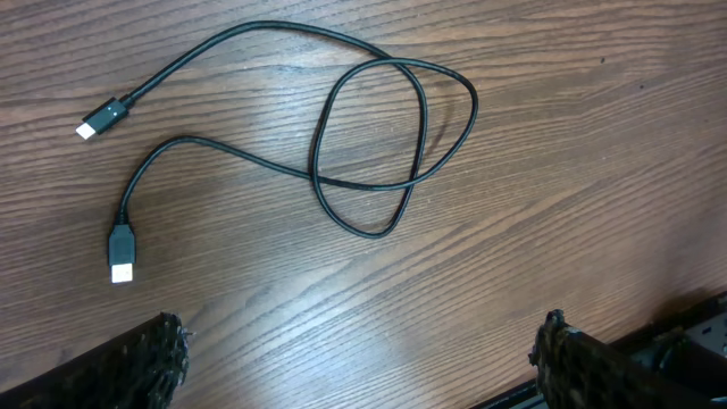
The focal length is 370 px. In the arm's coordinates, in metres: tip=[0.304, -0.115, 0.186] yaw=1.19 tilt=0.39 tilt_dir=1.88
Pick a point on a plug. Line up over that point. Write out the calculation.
Plug: at (122, 240)
Where the gripper would land: (283, 197)
Error right in the picture ≈ -0.107 m
Error up in the picture ≈ -0.021 m
Picture right, in the arm's axes = (cos(yaw), sin(yaw)) = (cos(1.19), sin(1.19)) = (0.372, 0.928)
Picture up, in the arm's axes = (-sin(yaw), cos(yaw)) = (-0.928, 0.372)
Move = error right × picture right + error up × picture up = -0.107 × (0.372, 0.928) + (-0.021) × (-0.928, 0.372) = (-0.020, -0.107) m
Target = tip + move = (0.304, -0.115) + (-0.020, -0.107) = (0.284, -0.222) m
Distance to move = √((-0.020)² + (-0.107)²) = 0.109 m
Lined up to begin with (within 0.02 m)? 0.109 ≥ 0.02, so no
